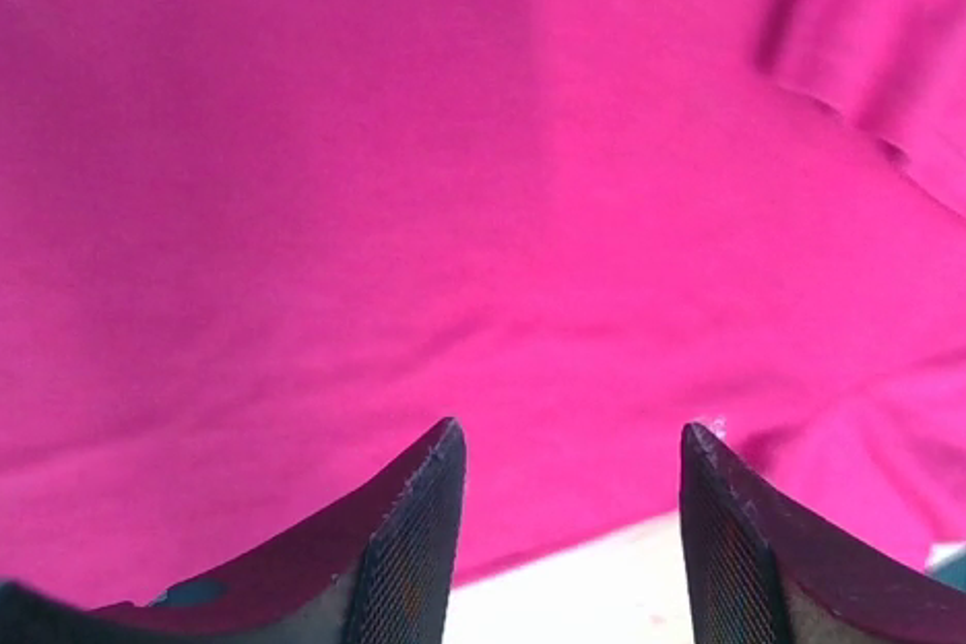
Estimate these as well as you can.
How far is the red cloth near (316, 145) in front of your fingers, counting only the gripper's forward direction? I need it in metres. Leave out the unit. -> 0.097
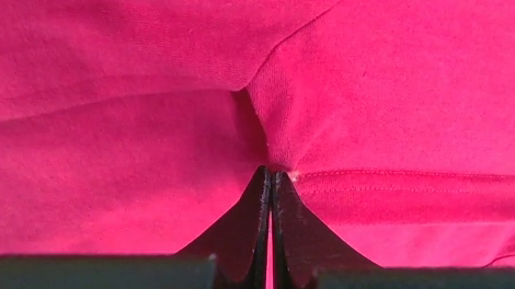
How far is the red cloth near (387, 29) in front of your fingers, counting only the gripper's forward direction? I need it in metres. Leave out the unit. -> 0.035
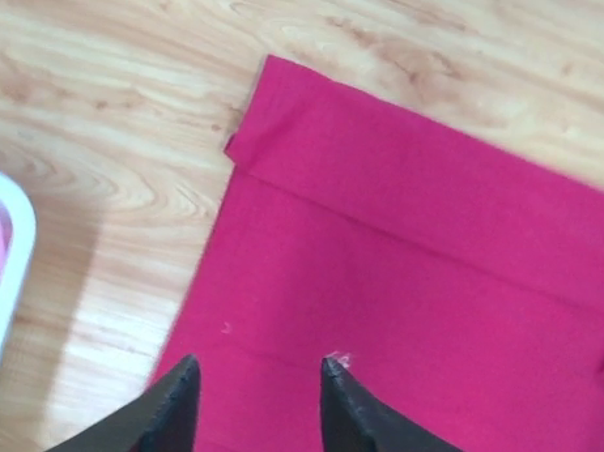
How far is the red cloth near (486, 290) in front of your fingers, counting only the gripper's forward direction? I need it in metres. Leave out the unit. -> 0.218
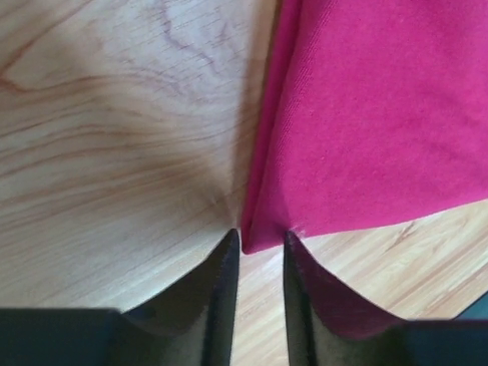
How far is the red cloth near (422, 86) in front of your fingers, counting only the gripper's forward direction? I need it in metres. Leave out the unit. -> 0.048
